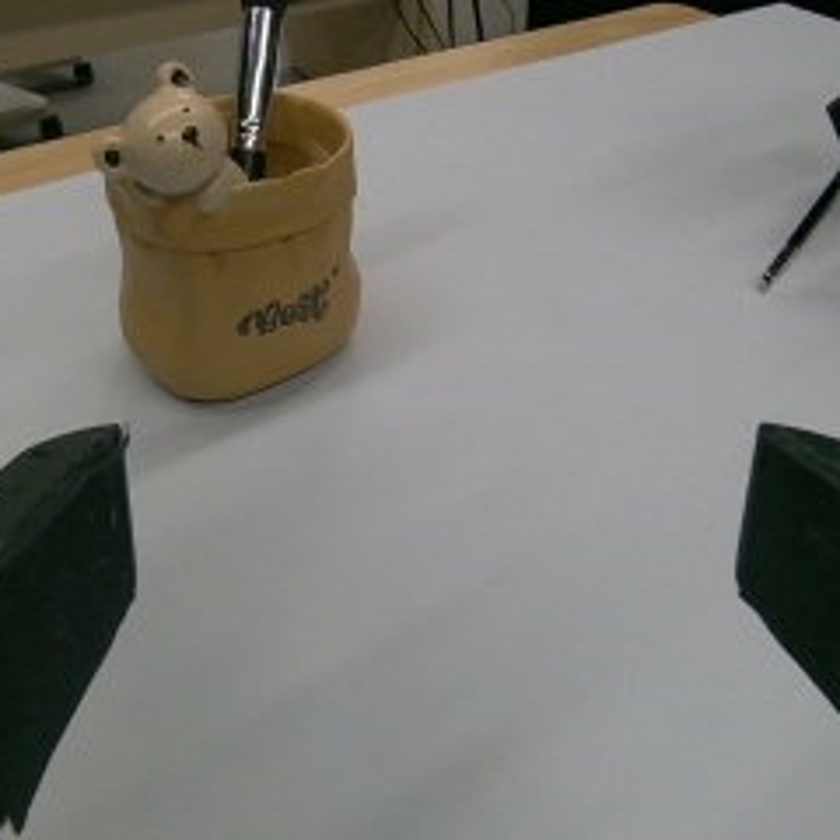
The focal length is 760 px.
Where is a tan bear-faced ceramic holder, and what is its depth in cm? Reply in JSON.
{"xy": [239, 281], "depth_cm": 23.0}
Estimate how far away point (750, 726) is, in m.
0.182
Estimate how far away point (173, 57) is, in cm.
212.6
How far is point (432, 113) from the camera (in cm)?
43.7
